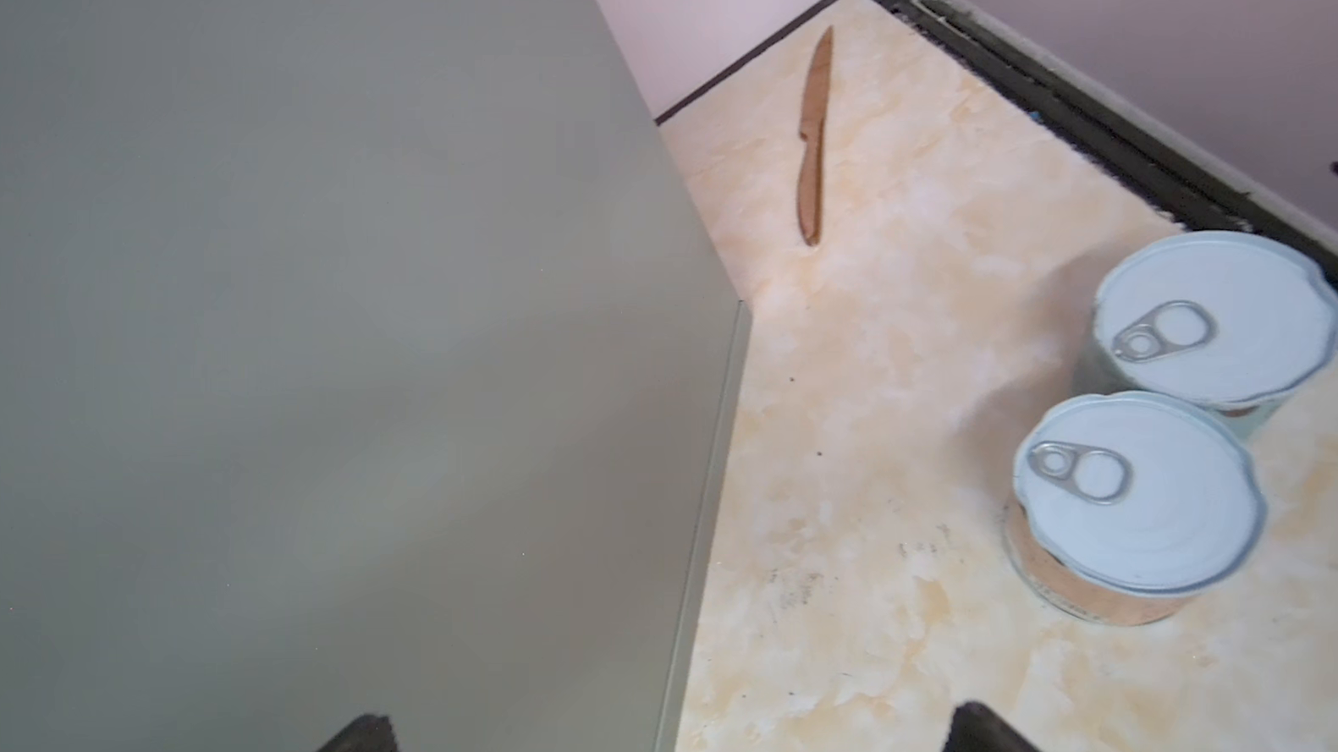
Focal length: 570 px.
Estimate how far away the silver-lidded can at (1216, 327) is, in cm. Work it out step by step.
Real size ≈ 7.3 cm
Edges: (1195, 405), (1243, 233)
Size in pixels = √((1243 − 1195)² + (405 − 233)²) = 179 px
Distance from the camera = focal length × real size / size in pixels = 570 × 7.3 / 179 = 23.2 cm
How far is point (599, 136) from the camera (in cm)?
22.9
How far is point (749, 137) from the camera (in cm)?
47.1
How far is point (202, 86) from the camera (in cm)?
10.9
